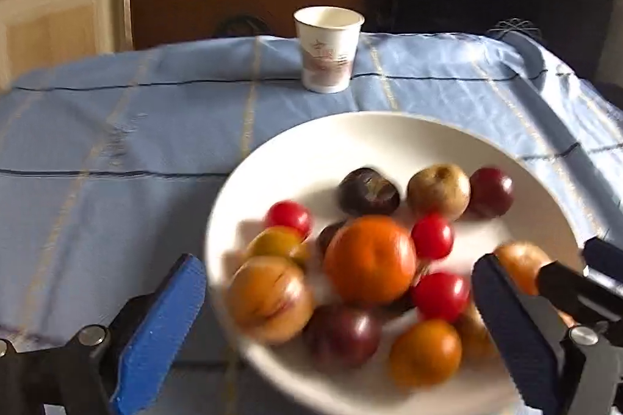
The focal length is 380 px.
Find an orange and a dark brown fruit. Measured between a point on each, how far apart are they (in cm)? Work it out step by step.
Orange: at (371, 263), depth ~ 17.8 cm
Dark brown fruit: at (365, 191), depth ~ 26.4 cm
Difference across the image ~ 2.9 cm
Depth difference = 26.4 - 17.8 = 8.6 cm
Total distance = sqrt(difference across the image**2 + depth difference**2) = sqrt(2.9**2 + 8.6**2) = 9.1 cm
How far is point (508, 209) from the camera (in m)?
0.270
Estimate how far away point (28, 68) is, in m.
0.936
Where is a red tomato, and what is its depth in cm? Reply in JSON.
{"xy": [439, 296], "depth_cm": 18.0}
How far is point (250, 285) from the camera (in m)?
0.166
